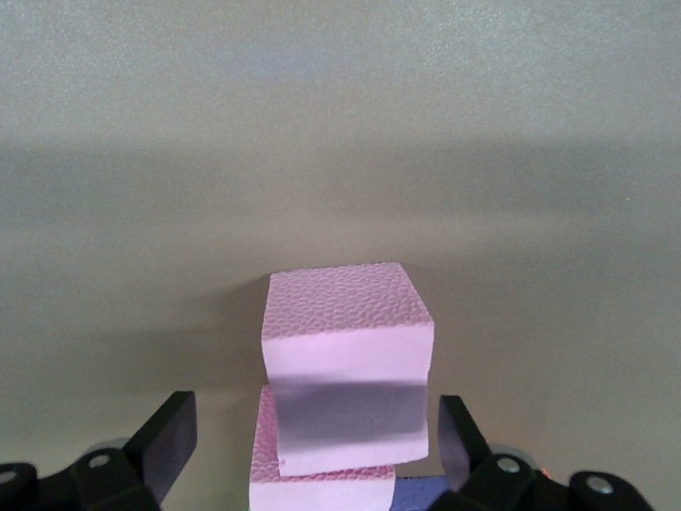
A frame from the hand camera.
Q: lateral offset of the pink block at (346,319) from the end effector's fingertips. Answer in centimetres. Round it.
right 1 cm
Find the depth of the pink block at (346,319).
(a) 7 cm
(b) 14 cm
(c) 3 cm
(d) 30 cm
b
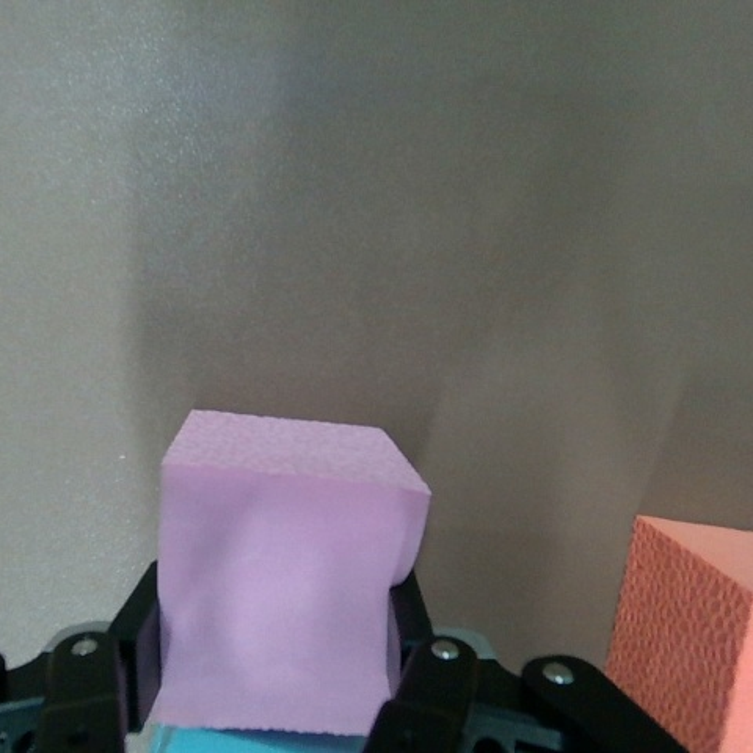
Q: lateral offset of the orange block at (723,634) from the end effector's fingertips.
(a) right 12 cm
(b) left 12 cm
a
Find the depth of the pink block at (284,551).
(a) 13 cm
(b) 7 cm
a
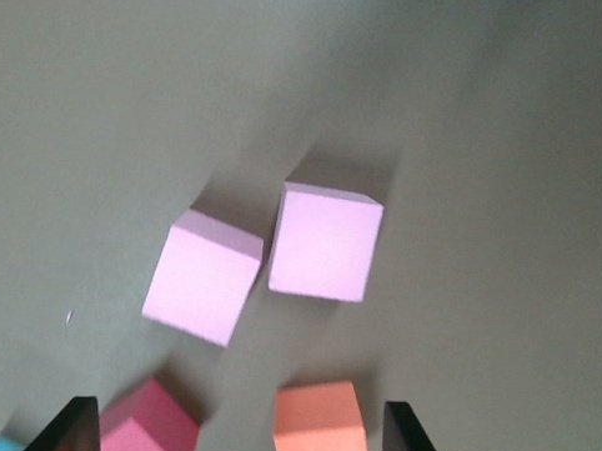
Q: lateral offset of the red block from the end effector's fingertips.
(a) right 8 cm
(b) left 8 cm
b
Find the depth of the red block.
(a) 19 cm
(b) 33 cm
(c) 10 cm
b
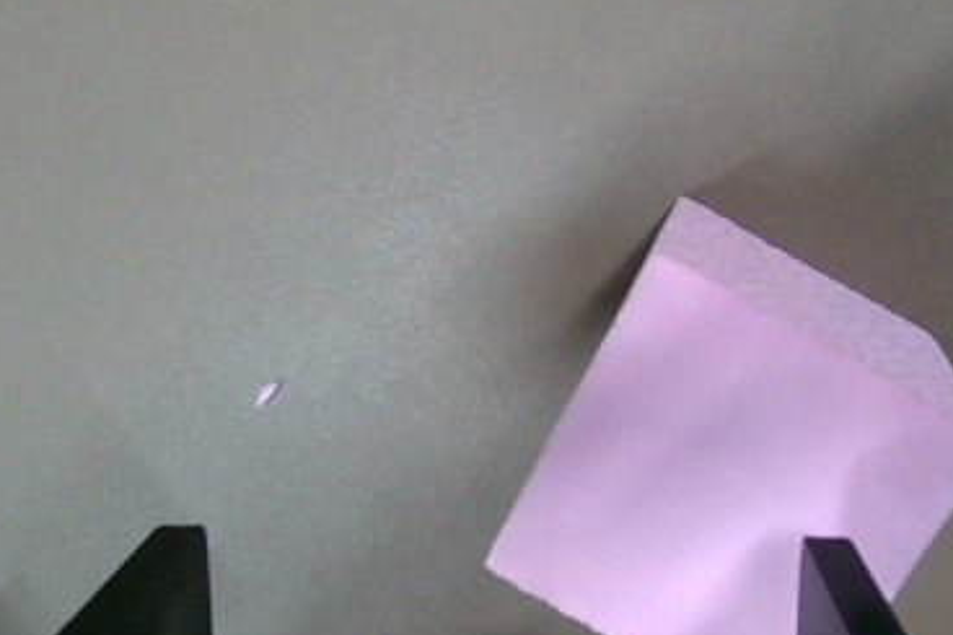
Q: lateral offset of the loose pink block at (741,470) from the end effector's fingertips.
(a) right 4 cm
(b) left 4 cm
a
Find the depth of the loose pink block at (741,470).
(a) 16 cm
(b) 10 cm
a
